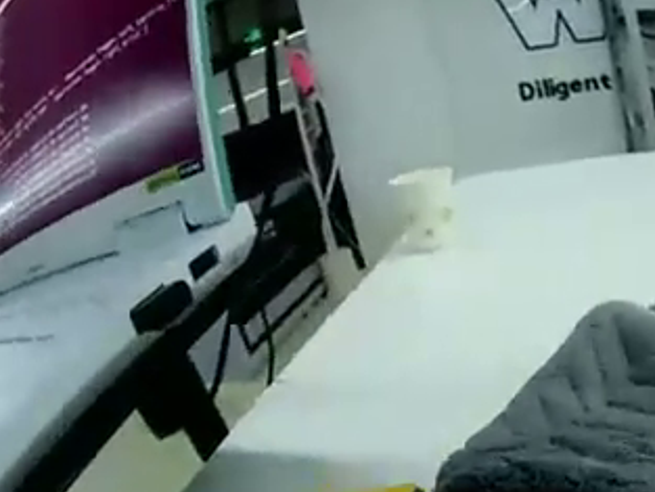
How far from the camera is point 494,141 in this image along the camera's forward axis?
2360 millimetres

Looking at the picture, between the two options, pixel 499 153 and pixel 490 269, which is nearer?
pixel 490 269

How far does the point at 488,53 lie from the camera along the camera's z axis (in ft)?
7.282

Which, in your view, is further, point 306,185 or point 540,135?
point 306,185

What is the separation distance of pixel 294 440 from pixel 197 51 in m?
0.207

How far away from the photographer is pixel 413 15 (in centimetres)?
222.7

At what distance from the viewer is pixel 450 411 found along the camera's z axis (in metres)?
0.219

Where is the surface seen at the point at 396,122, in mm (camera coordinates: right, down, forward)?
(367, -704, 2441)

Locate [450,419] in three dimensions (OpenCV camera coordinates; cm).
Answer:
(6.2, 9.1, 21.2)

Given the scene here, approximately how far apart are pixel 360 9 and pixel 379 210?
120.8 cm

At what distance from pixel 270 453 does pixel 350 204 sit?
2477 millimetres

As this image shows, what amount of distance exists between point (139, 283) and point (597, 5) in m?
2.666

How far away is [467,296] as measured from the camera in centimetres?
34.8

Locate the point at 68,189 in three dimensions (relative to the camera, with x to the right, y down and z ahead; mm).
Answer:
(-110, -25, 161)

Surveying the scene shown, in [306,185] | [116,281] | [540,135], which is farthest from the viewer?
[306,185]

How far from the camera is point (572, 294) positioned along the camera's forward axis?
0.951ft

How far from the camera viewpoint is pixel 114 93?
142 mm

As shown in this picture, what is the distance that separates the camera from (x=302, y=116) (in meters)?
2.458

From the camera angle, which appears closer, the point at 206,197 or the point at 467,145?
the point at 206,197

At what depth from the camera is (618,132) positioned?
2.036 m

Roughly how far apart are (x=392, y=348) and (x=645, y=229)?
28.6 centimetres

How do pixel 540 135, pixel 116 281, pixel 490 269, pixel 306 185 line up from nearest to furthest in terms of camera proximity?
pixel 116 281 → pixel 490 269 → pixel 540 135 → pixel 306 185

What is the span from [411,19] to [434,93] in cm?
45.3
